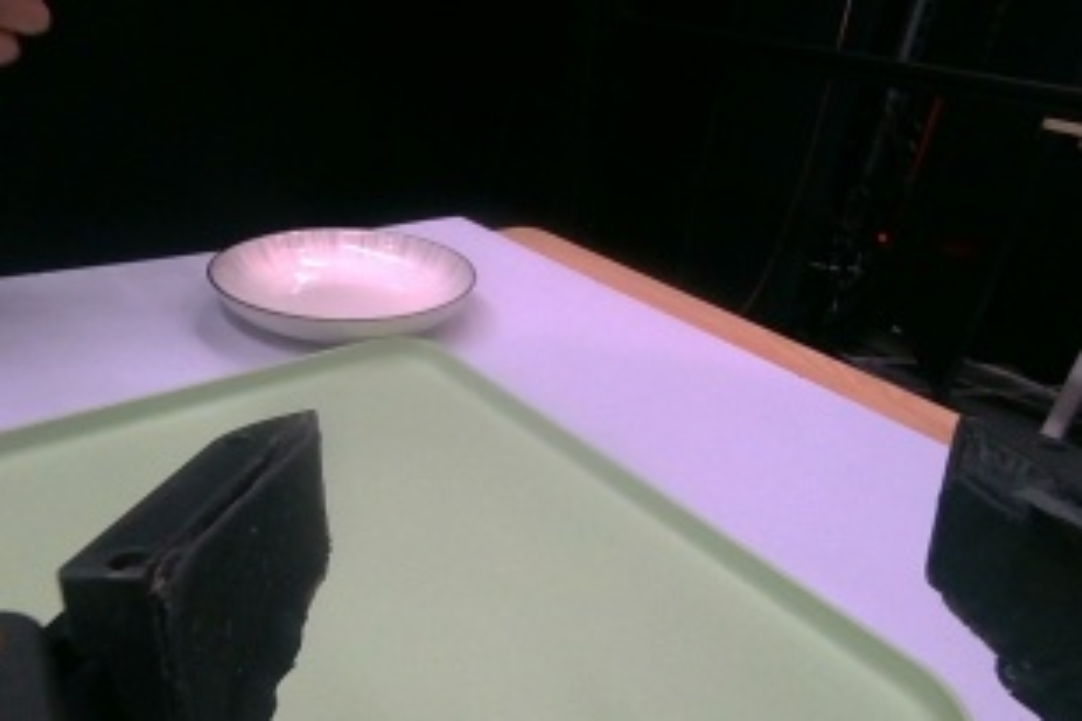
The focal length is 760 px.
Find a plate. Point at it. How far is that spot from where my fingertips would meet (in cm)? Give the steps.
Where the fingertips would meet: at (612, 463), depth: about 11.2 cm
Plate: at (341, 274), depth: about 59.3 cm
Ahead = object depth - fingertip depth = 59.3 - 11.2 = 48.1 cm
Right of the fingertips: about -17.3 cm
Down from the fingertips: about -11.9 cm
Distance = sqrt(ahead^2 + right^2 + down^2) = sqrt(48.1^2 + (-17.3)^2 + (-11.9)^2) = 52.5 cm
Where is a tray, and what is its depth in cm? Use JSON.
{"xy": [512, 593], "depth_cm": 32.0}
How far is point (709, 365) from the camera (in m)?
0.535
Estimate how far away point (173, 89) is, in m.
0.678
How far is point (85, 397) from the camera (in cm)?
41.4
